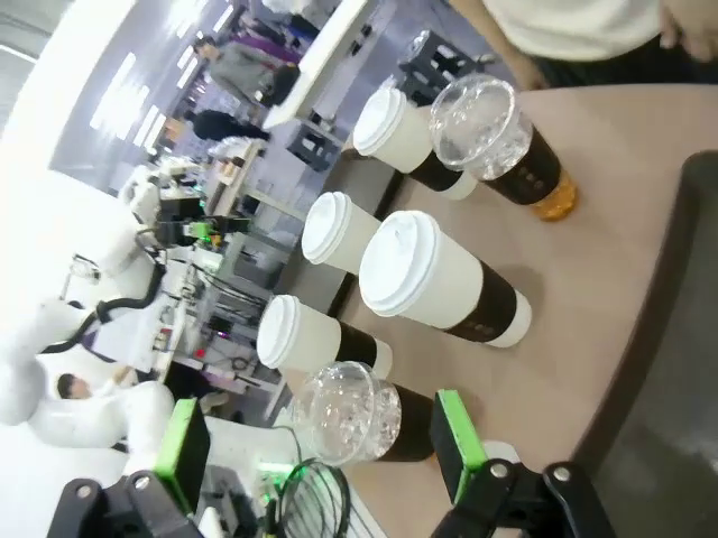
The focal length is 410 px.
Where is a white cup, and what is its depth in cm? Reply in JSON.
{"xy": [340, 229], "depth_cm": 43.8}
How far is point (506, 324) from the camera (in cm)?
35.7
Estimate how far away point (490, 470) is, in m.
0.090
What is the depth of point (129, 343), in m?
2.053
